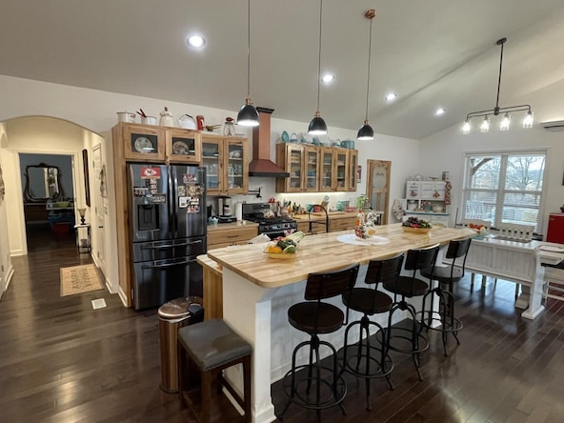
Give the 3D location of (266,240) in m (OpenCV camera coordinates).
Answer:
(-0.14, 0.27, 2.80)

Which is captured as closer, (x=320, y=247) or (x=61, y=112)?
(x=320, y=247)

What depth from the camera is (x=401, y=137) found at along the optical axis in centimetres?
742

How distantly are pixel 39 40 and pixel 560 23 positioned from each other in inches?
234

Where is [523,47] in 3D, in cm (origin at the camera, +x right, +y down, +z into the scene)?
(346, -235, 432)

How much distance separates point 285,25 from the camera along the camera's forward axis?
315 cm

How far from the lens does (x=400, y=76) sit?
4.52 m

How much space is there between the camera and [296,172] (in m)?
5.46

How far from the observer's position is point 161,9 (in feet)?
8.90

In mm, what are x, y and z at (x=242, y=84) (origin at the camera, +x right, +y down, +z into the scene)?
(-530, -1709, 4103)

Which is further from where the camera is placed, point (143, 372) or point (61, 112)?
point (61, 112)

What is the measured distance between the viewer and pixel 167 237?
3.68 metres

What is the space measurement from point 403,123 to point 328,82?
2.97 metres

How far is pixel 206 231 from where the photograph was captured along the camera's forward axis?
4.00 meters

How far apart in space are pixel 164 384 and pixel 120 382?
39 centimetres

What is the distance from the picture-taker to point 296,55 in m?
3.67

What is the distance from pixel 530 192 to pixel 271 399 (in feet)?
22.1

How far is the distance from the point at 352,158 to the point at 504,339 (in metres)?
3.93

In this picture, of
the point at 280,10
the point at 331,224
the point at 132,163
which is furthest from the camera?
the point at 331,224

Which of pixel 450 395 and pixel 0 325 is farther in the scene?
pixel 0 325

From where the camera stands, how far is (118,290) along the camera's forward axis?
160 inches

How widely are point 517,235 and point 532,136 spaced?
3099mm

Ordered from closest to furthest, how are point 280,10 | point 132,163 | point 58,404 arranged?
1. point 58,404
2. point 280,10
3. point 132,163
